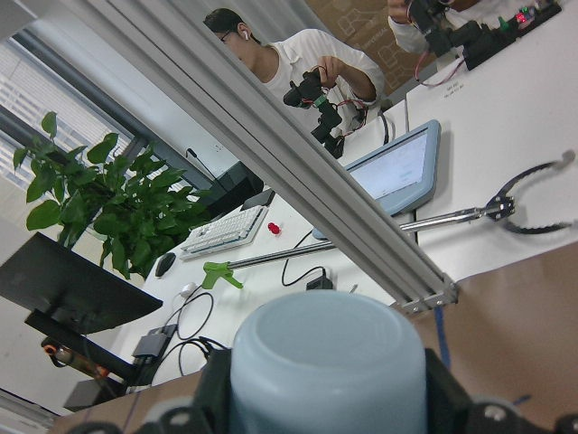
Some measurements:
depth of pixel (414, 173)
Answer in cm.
79.6
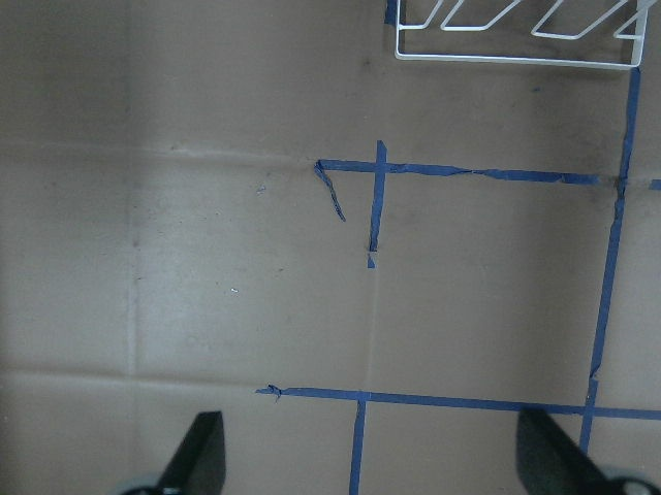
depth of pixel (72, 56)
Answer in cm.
47.0
